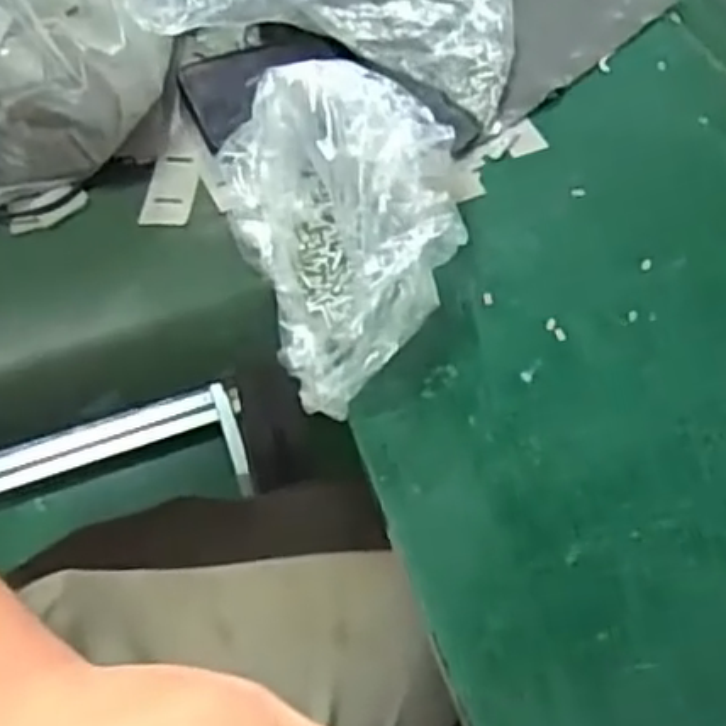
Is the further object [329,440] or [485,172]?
[329,440]

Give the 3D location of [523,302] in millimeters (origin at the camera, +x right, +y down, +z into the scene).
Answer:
(78, -31, 495)

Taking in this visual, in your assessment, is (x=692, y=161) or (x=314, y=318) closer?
(x=314, y=318)

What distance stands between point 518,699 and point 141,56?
0.35 metres

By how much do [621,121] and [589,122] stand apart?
0.060 feet

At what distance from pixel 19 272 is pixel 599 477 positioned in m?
0.30

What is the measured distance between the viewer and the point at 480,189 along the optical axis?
0.54 metres

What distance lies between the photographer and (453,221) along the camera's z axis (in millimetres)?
470

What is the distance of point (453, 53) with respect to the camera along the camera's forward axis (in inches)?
22.34

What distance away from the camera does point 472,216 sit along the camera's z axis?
0.53 meters

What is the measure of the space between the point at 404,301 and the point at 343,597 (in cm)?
21.4

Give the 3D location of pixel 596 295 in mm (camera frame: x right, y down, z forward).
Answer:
(114, -34, 494)

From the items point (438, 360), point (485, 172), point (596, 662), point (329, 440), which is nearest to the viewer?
point (596, 662)

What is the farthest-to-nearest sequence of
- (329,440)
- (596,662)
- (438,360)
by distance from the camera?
(329,440), (438,360), (596,662)

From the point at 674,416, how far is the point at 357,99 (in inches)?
8.17

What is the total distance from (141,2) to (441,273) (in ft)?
0.67

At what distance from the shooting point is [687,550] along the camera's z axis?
423mm

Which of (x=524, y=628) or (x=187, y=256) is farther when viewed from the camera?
(x=187, y=256)

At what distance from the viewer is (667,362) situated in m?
0.47

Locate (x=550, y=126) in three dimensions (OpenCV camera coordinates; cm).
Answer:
(10.7, -13.6, 56.2)

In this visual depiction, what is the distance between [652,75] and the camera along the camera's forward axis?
58.5 centimetres

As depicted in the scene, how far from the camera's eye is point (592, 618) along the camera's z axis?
1.344 feet

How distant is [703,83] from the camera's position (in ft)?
1.92
